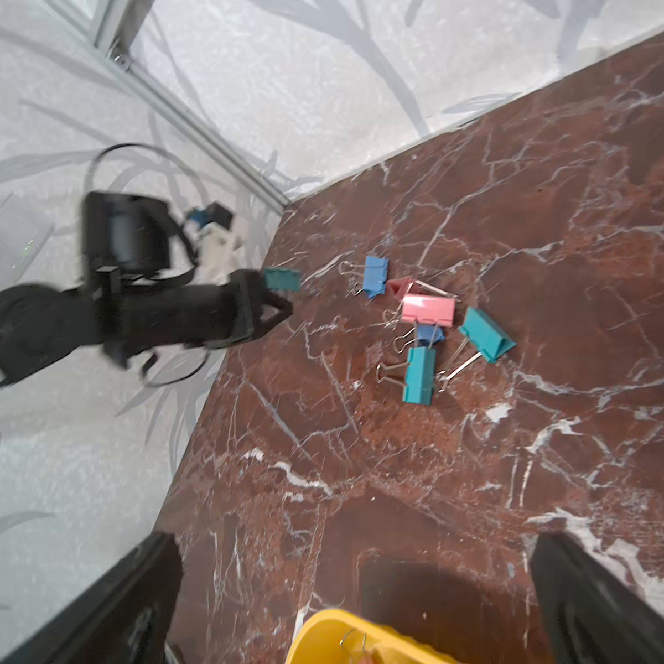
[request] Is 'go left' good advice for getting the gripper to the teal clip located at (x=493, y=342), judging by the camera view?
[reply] no
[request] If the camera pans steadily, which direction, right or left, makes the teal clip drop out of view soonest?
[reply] left
